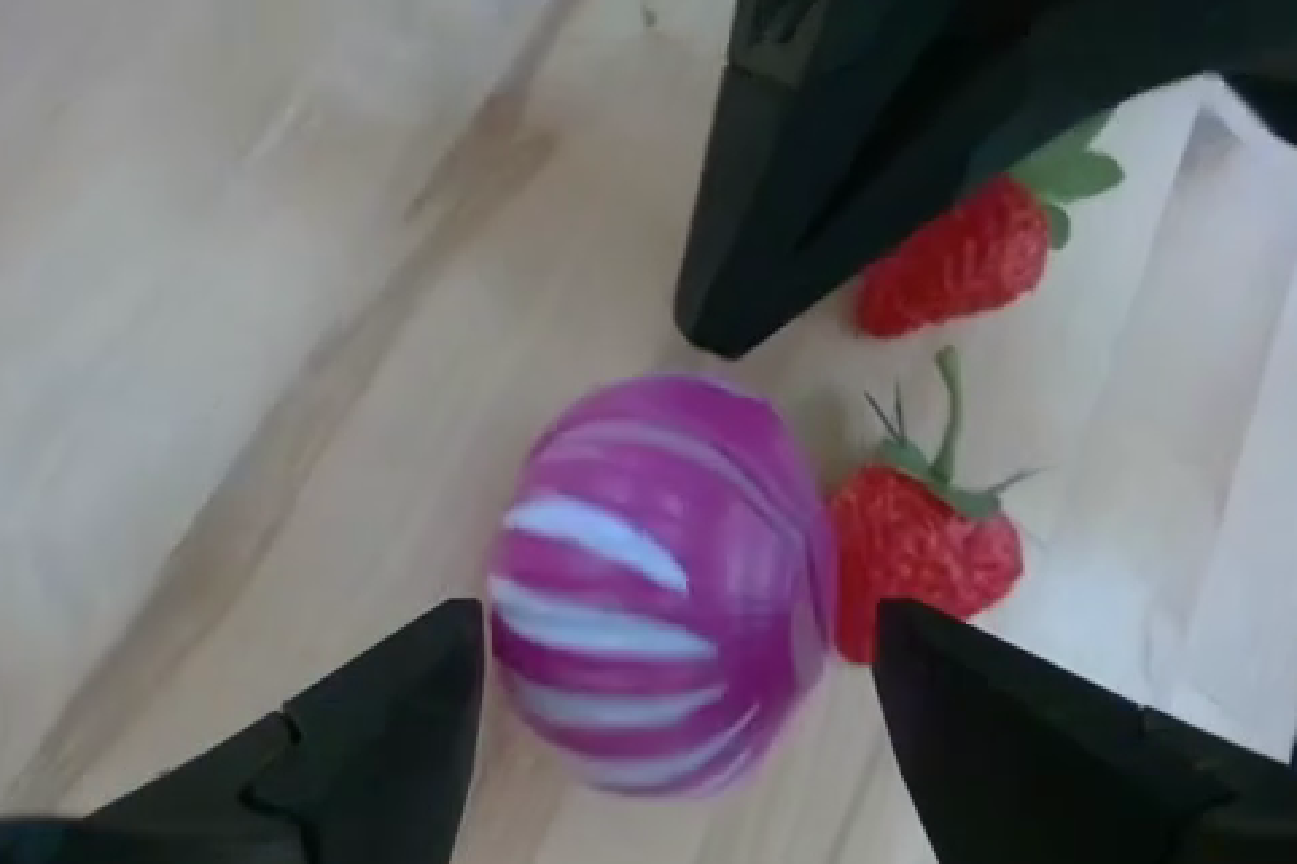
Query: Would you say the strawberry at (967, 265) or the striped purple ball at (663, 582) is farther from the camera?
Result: strawberry
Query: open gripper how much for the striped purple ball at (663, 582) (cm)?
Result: 4.3
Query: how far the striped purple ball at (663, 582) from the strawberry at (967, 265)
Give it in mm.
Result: 93
